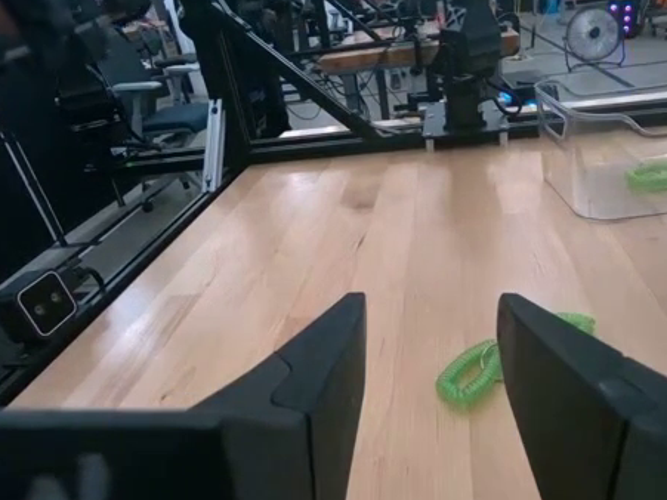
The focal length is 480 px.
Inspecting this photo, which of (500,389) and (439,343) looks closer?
(500,389)

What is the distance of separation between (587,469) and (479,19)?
2.207 feet

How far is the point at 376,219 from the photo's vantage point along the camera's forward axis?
54.0cm

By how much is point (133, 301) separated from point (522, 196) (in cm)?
42.1

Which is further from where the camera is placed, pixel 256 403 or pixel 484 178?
pixel 484 178

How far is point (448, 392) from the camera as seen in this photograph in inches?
11.35

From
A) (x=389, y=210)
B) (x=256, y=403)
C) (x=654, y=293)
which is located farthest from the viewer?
(x=389, y=210)

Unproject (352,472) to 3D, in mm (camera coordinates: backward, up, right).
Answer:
(-260, -120, 11)

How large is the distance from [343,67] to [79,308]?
1.79 metres

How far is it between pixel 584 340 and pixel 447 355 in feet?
0.85

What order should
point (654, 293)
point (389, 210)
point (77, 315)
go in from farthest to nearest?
point (389, 210) → point (77, 315) → point (654, 293)

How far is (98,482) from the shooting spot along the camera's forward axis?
38 mm

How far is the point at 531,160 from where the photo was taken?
24.30 inches

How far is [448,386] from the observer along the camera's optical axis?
29.2 centimetres

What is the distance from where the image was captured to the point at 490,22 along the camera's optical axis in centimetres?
62.5

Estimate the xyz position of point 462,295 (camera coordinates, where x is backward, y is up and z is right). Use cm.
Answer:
(-38.3, -3.7, 10.5)

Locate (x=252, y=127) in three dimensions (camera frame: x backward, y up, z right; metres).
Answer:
(-0.816, 0.203, -0.132)

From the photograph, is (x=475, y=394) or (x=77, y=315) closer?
(x=475, y=394)

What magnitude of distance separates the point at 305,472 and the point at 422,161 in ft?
2.16

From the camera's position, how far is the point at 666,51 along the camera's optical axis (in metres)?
4.20

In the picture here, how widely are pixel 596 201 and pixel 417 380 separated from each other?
0.31m

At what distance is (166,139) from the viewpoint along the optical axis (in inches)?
35.02

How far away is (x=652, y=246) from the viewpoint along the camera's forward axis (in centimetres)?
39.1
